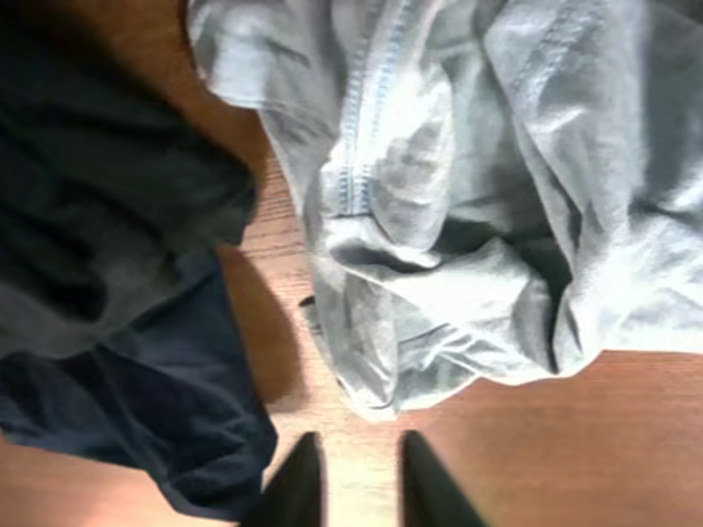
The left-right offset of the dark navy garment near 146,404 with respect to the end effector is 12.3 cm left.
Looking down the gripper's axis, the fingertips are behind the dark navy garment near 146,404 by 14.8 cm.
